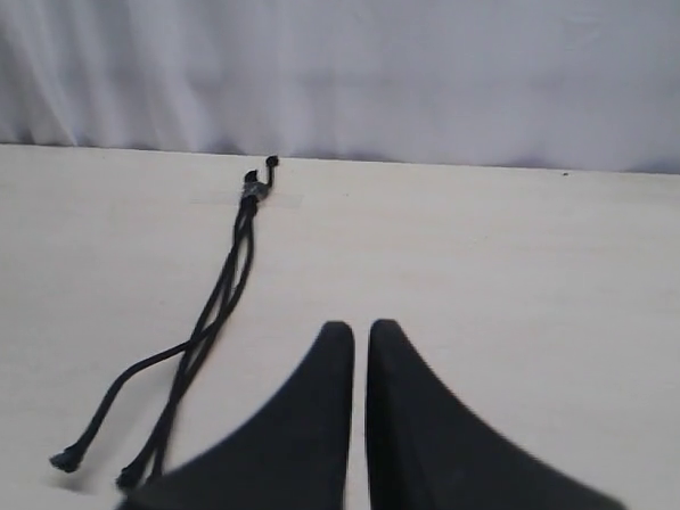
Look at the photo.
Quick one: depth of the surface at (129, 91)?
It's 0.758 m away.
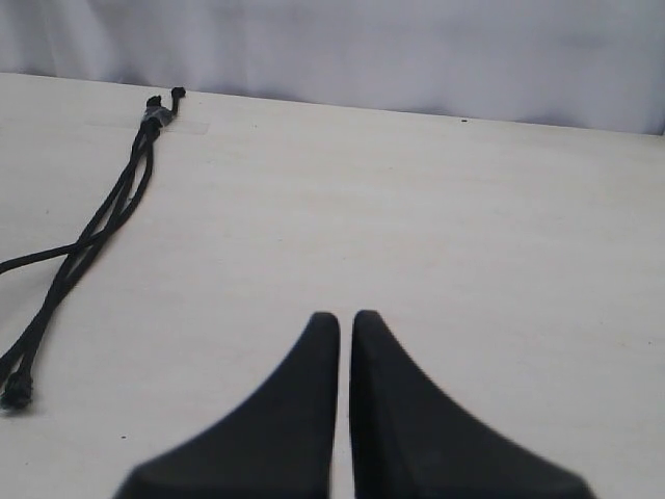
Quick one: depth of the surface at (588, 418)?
It's 0.324 m away.
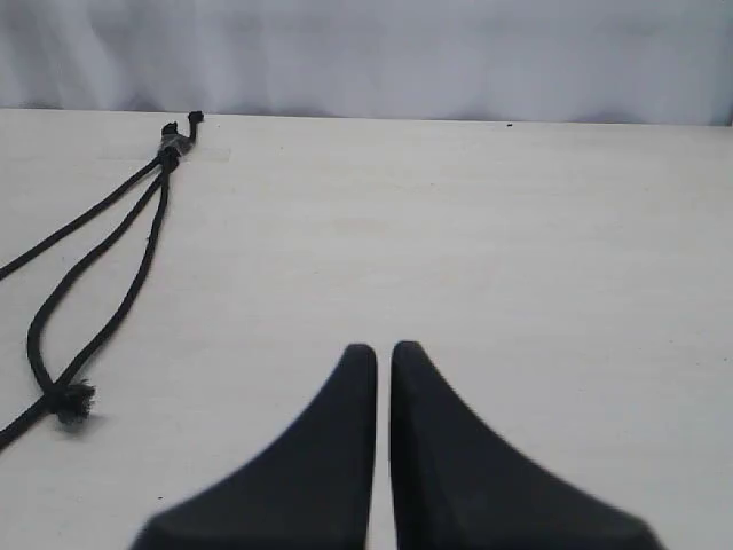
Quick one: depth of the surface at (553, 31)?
It's 0.635 m away.
